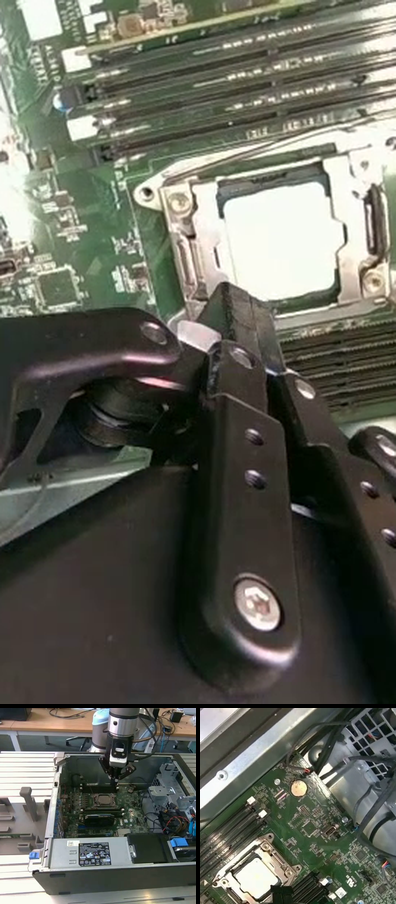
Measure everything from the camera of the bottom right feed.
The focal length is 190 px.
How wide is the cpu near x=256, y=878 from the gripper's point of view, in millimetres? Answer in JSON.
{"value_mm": 45}
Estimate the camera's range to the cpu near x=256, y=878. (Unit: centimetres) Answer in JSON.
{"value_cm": 24}
